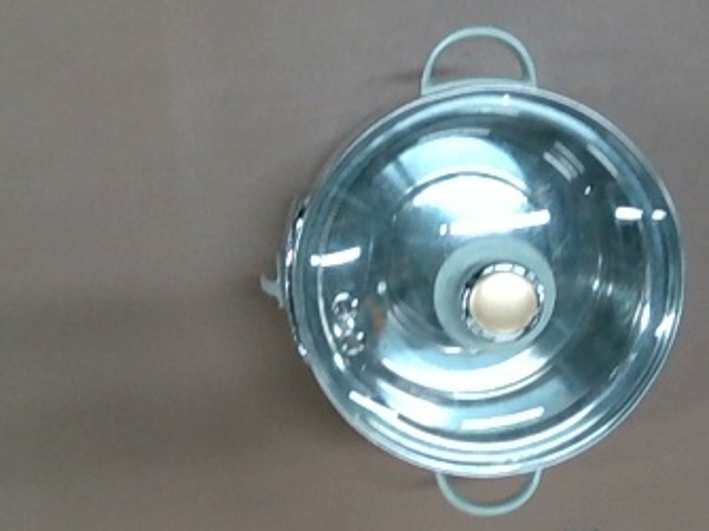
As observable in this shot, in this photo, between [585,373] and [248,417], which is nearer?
[585,373]

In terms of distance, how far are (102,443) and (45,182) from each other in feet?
0.681

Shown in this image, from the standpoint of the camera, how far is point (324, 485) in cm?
65.5

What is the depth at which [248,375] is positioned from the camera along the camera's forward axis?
643mm

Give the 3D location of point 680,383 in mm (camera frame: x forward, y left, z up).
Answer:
(641, -258, -94)

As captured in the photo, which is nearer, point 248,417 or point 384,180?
point 384,180

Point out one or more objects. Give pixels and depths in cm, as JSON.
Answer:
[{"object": "lidded pot", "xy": [487, 297], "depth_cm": 45.1}]

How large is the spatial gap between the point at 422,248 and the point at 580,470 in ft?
0.753

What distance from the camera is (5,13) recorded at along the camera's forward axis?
23.92 inches

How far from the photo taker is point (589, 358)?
21.69 inches

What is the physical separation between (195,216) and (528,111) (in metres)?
0.269

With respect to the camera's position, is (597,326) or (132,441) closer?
(597,326)

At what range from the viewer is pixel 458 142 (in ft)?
1.869

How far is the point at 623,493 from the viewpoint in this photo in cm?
65.4

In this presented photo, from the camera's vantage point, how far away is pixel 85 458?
653 millimetres

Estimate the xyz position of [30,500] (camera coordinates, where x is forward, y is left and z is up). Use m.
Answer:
(0.658, 0.257, -0.187)

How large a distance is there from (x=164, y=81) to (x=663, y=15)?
0.378 meters

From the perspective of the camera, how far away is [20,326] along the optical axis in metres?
0.640
